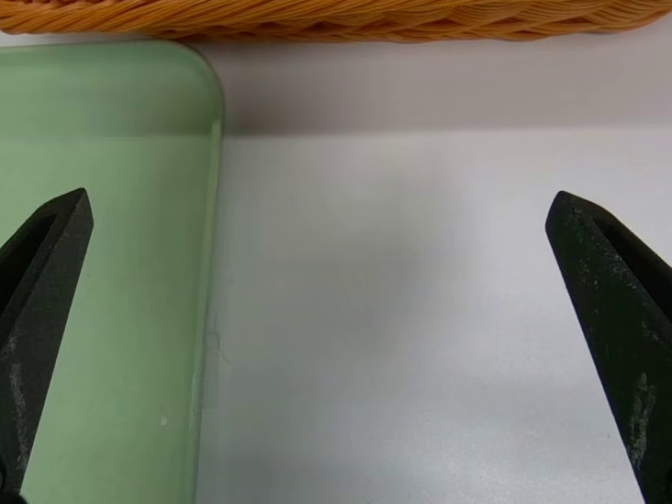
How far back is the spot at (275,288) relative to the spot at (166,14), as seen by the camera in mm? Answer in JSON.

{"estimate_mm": 69}

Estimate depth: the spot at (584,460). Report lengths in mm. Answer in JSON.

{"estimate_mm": 224}

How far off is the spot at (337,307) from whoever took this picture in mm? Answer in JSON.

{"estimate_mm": 242}

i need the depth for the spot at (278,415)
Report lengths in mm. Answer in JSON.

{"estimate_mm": 234}

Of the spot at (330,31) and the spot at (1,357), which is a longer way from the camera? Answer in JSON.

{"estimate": "spot at (330,31)"}

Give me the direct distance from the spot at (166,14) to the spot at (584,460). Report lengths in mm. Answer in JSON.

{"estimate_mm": 208}

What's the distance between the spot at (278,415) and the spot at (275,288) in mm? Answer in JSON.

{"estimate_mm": 50}

